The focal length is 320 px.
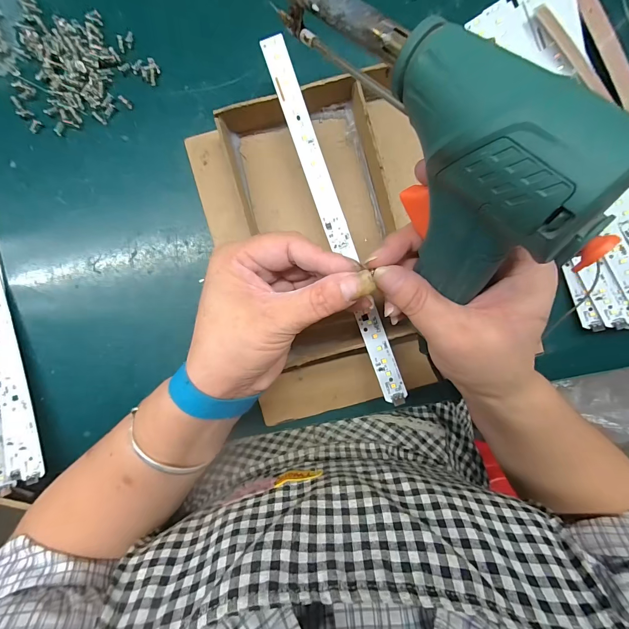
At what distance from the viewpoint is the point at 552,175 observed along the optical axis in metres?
0.092

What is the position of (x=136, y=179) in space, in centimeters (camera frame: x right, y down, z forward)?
(-15.5, -11.8, 28.0)

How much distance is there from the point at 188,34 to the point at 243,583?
1.302 feet

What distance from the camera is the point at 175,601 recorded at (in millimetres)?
165

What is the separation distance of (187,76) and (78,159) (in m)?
0.118

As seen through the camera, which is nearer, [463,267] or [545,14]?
[463,267]

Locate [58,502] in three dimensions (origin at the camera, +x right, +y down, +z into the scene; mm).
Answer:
(-181, 133, 227)

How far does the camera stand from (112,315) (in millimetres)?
276

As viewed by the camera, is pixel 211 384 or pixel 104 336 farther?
pixel 104 336

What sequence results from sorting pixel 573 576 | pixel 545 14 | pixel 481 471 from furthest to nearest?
1. pixel 481 471
2. pixel 545 14
3. pixel 573 576

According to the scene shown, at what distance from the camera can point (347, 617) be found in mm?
152

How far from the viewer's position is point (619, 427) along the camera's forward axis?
56.0 centimetres

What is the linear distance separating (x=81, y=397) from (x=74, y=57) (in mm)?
288

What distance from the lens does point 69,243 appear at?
0.912 ft

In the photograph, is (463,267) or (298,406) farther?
(298,406)

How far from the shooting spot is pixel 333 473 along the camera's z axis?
235mm

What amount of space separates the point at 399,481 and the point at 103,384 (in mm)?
258

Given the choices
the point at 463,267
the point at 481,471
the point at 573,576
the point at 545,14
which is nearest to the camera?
the point at 463,267

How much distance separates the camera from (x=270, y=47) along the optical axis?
0.238 metres

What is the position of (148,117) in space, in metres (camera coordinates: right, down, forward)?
(-0.143, -0.170, 0.276)

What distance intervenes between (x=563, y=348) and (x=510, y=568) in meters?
0.193

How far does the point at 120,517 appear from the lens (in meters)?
0.218

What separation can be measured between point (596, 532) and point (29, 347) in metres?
0.462
